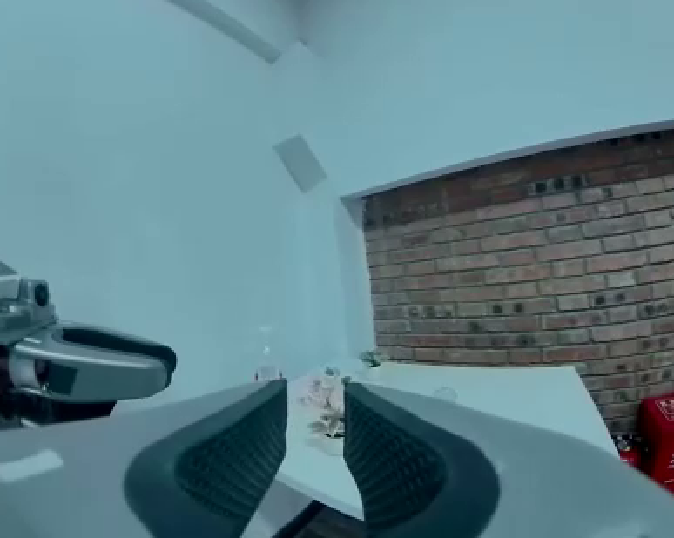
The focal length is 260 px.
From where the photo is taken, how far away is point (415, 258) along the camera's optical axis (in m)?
1.032

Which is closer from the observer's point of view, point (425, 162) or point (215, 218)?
point (215, 218)

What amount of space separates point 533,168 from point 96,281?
1.323 metres

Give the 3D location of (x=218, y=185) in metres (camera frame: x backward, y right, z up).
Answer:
(-0.755, -0.369, 0.262)

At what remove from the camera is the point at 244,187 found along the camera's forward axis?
835mm

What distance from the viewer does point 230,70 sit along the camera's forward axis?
81.9 cm

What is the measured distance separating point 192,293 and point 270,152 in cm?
61.6

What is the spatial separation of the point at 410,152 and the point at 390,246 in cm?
38.1

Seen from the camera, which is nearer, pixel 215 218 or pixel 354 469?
pixel 354 469

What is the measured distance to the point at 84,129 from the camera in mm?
437

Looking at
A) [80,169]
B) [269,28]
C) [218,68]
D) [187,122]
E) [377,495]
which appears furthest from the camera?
[269,28]

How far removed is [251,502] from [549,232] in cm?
103.6

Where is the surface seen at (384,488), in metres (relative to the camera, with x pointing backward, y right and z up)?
(-0.082, 0.019, -0.081)

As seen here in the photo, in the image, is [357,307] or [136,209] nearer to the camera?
[136,209]

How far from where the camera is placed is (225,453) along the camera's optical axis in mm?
64

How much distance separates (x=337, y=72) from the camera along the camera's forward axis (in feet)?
3.395

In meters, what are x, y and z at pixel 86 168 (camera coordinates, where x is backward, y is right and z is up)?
(-0.448, -0.593, 0.239)

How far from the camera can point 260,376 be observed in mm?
510

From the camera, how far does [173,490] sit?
0.039 meters

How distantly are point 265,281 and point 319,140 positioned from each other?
23.60 inches

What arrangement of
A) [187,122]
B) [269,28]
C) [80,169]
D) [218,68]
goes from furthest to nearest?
[269,28] → [218,68] → [187,122] → [80,169]

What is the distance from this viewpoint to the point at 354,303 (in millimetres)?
1047

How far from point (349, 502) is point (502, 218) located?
3.050 feet
